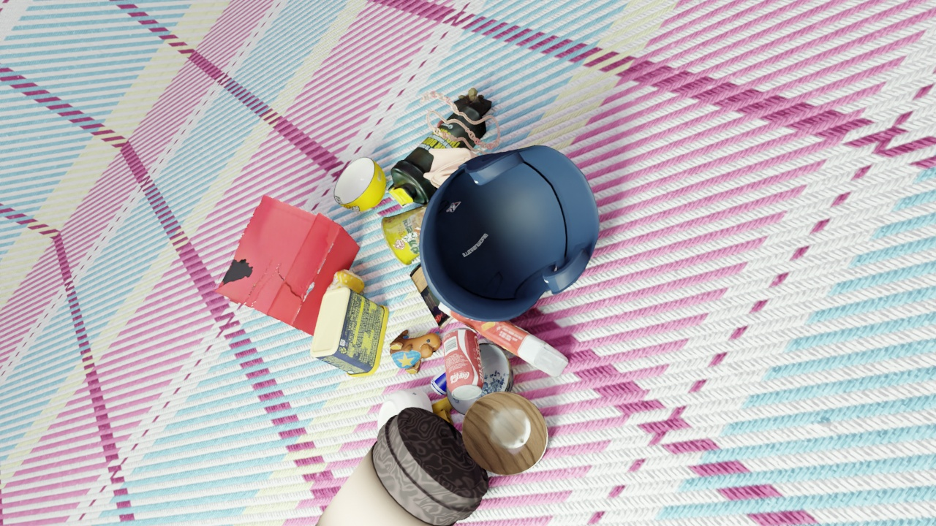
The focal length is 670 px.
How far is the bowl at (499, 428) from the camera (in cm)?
93.5
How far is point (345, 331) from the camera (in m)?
1.168
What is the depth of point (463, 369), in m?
0.957
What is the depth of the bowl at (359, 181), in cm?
141.5
